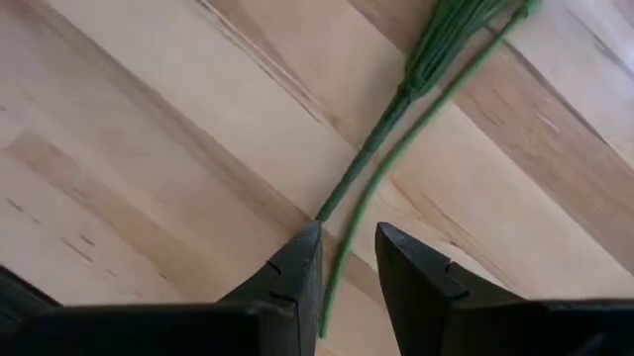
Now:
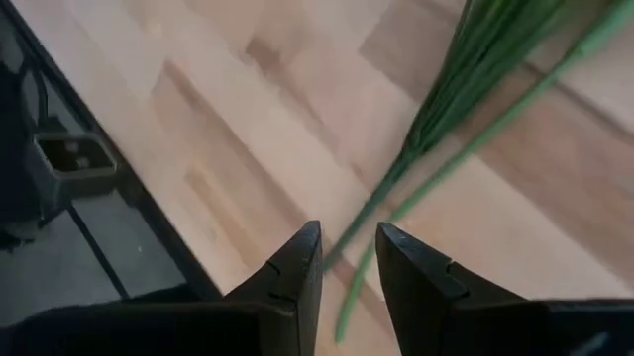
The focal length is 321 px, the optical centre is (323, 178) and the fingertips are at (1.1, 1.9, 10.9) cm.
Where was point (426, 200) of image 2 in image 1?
[409, 149]
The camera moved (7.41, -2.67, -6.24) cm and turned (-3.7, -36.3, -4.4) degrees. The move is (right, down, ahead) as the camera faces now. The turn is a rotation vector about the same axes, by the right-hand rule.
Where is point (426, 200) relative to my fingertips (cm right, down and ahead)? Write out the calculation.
In image 1: (409, 149)
Lens distortion: small
With the camera's turn undone = (409, 149) rotated by (3.7, 36.3, 4.4) degrees = (732, 127)
Shift in x = 732 - 426 = 306 px
Pixels from centre = 732 - 323 = 409 px
Depth = (focal length × move right - pixels from centre × move ahead) / shift = (321 × 7.41 - 409 × (-6.24)) / 306 = (2378.61 - (-2552.16)) / 306 = 4930.77 / 306 = 16.1 cm
Right of the camera = (x - centre x) × depth / focal length = (426 - 323) × 16.1 / 321 = 5.2 cm
Down from the camera = (y - centre y) × depth / focal length = (200 - 178) × 16.1 / 321 = 1.1 cm
From the fingertips = (right, down, depth) - fingertips = (5.2, 1.1, 16.1) - (1.1, 1.9, 10.9) = (4.1, -0.8, 5.2) cm
Would the fingertips close on that exact spot? no
